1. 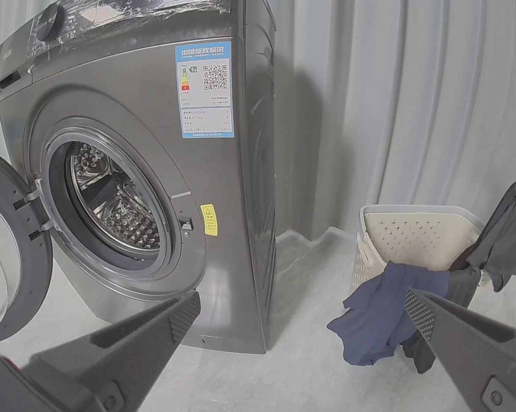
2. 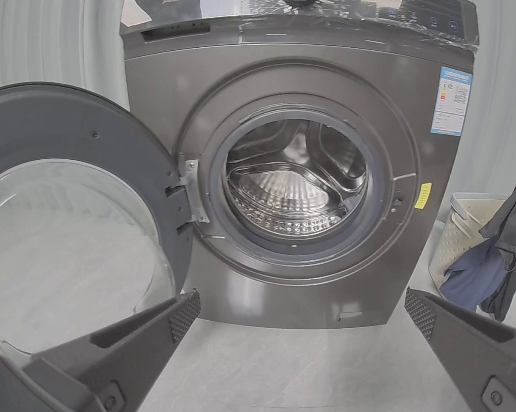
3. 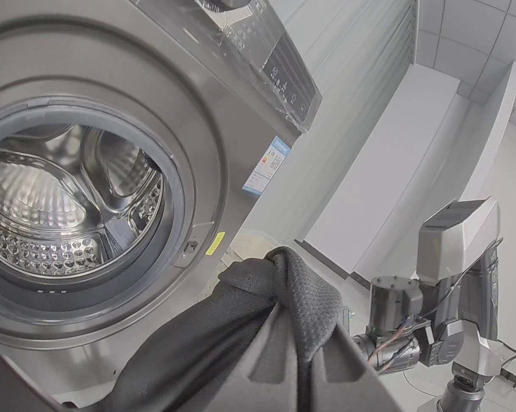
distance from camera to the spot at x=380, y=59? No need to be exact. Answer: 58 inches
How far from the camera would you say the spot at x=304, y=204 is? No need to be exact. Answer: 81 inches
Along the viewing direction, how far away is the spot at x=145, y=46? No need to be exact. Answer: 7 inches
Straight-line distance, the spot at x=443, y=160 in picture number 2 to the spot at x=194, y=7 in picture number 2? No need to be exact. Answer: 19 inches
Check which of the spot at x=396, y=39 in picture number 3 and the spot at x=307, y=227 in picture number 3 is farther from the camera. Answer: The spot at x=307, y=227 in picture number 3
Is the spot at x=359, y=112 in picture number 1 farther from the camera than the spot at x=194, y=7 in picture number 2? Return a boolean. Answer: True
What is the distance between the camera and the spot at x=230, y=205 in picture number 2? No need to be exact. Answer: 19 inches
